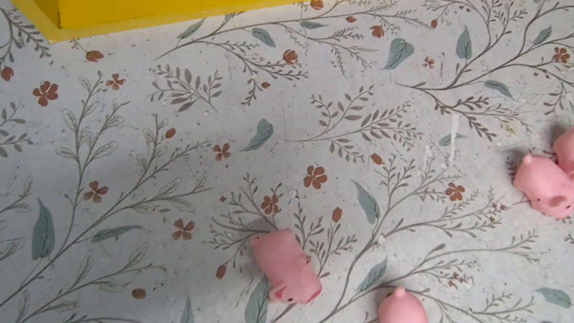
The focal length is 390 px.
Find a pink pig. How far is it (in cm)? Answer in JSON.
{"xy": [281, 258], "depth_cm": 23.1}
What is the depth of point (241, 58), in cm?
30.4
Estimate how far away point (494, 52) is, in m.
0.34
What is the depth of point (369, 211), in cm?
27.7
